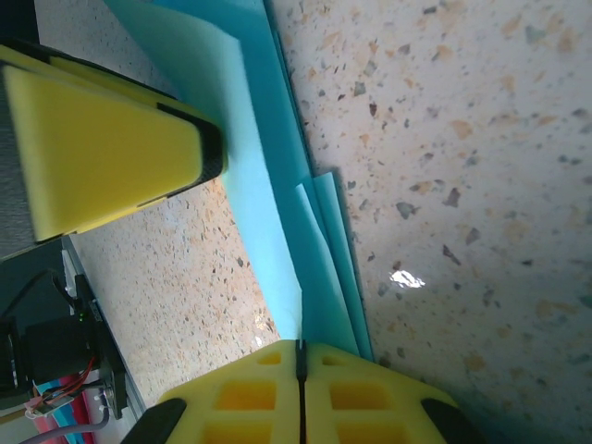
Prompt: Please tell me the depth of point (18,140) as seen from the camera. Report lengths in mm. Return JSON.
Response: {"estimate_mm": 72}

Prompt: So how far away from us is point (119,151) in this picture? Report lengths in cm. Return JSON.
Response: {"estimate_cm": 8.2}

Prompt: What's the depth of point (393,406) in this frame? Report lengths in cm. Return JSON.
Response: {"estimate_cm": 6.1}

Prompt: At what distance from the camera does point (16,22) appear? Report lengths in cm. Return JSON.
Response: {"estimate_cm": 50.6}

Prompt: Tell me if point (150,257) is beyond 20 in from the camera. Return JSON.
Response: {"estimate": false}

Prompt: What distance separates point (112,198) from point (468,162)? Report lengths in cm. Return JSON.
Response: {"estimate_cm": 7.5}

